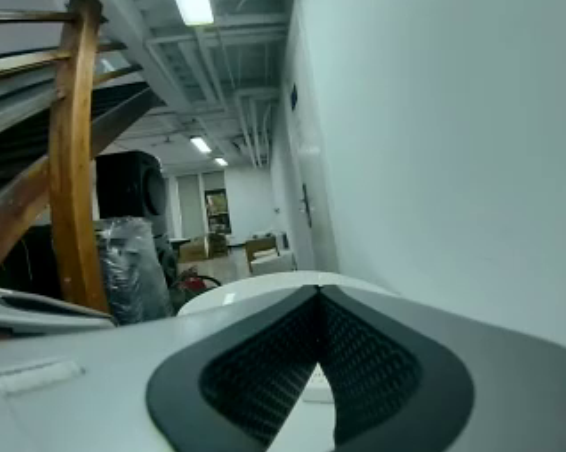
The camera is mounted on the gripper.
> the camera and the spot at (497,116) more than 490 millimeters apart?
no
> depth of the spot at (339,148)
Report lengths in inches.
The camera is 37.1 inches from the spot at (339,148).
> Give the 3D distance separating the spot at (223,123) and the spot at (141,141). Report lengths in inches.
~53.4 inches
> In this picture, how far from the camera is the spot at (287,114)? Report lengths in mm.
It's roughly 2110 millimeters from the lens.
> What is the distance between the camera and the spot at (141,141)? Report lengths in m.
Roughly 3.788 meters from the viewpoint.
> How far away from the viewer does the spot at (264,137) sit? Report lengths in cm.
Depth: 385.6 centimeters.
